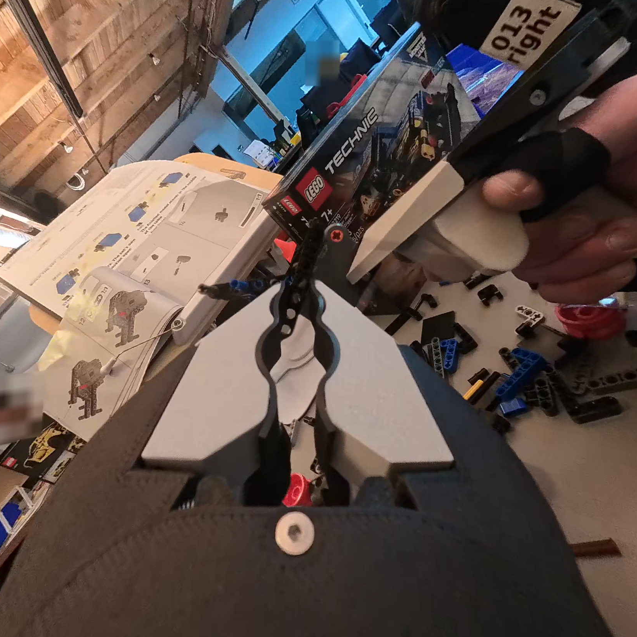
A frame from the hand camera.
Q: How far is the booklet located at (135, 251) from me, looking through this camera in centimeters? A rough figure will do. Don't use digits.
A: Thirty-eight centimetres
Q: Estimate the camera's range to the point at (341, 101). I need it in centimeters. A rough figure will do. Don't use digits.
A: Two hundred eighty-two centimetres
Q: Hey, which is nearer the camera, the point at (363, 388) or the point at (479, 217)?
A: The point at (363, 388)
Q: What's the depth of the point at (339, 113) in this frame in centimeters? A rough figure will do. Don't use digits.
A: Thirty-four centimetres
Q: How far is the point at (237, 429) from me, looking through this camera in centimeters? A rough figure will do. Don't use digits.
A: Seven centimetres
Q: In this photo, does the point at (99, 471) lie less than 10 centimetres from the point the shot was taken from?
A: Yes
Q: What's the distance to the point at (222, 411) from the camera position in centimeters? A rough figure will do. Don't use digits.
A: Seven centimetres
Q: Measure the straight-line distance from the point at (363, 388) to the booklet located at (135, 251). I need it in centimeters. A rough figure will do. Don't use digits.
A: Forty centimetres
